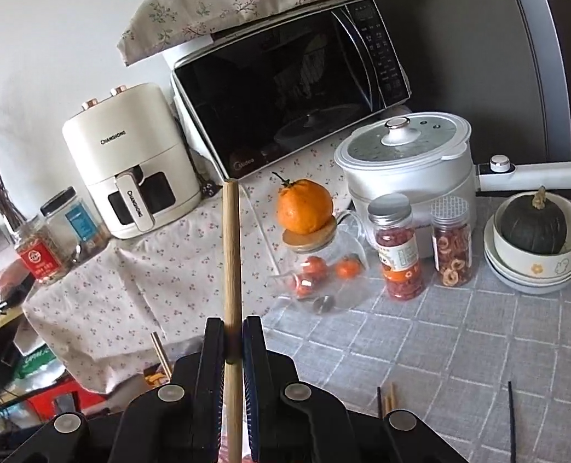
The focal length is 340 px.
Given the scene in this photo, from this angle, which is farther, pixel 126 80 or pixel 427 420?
pixel 126 80

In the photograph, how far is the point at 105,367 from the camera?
69.1cm

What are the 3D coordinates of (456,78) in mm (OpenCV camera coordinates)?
(431, -371, 690)

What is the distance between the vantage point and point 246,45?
0.533 meters

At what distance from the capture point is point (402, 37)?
29.64 inches

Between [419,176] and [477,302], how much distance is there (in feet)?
0.624

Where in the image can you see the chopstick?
(232, 294)

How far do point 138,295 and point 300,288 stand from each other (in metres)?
0.370

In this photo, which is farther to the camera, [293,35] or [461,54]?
[461,54]

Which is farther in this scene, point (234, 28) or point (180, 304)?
point (180, 304)

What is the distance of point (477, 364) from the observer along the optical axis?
13.13 inches

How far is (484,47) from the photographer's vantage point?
563 millimetres

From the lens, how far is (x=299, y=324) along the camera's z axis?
1.667 ft

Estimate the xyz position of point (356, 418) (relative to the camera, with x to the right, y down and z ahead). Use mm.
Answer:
(20, 47, 75)

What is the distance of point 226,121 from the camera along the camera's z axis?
1.888ft

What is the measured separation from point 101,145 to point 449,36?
801 millimetres

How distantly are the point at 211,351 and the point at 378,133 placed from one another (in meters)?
0.552

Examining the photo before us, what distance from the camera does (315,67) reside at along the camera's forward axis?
0.598 metres
